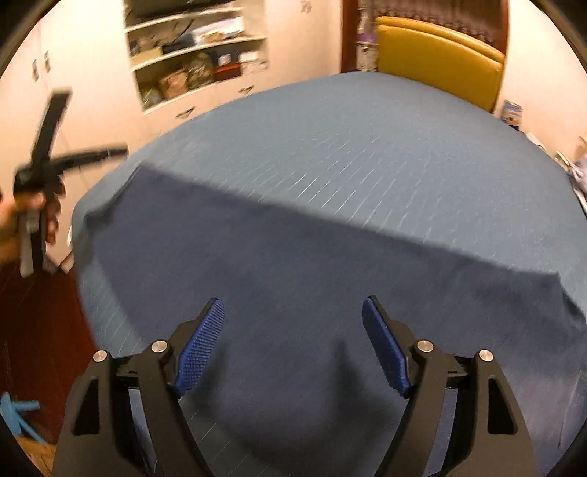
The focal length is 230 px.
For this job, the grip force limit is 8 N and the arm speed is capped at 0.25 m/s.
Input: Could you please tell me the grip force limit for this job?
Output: The grip force limit is 8 N.
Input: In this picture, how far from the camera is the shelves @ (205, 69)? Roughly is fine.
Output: 102 cm
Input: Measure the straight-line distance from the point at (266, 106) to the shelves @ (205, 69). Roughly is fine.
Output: 100 cm
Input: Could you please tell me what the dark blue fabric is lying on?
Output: A bed with a grey-blue cover.
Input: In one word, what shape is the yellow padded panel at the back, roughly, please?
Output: Rectangular
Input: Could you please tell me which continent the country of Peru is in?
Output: Peru is in South America.
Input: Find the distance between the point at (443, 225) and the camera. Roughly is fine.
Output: 25 cm
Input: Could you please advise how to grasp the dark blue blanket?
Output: Pinch an edge or fold gently.
